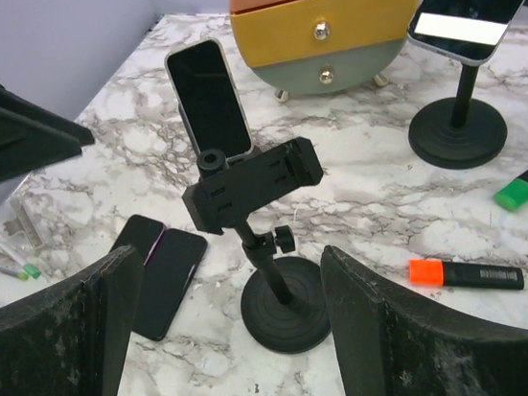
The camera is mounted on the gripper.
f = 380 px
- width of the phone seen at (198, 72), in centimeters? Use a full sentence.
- The width across the phone seen at (198, 72) works out to 7.6 cm.
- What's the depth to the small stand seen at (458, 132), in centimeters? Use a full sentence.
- From where the picture was taken, the small stand seen at (458, 132) is about 46.6 cm away.
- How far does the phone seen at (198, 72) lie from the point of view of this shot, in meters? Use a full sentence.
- Along the camera's viewing axis, the phone seen at (198, 72) is 0.465 m out.
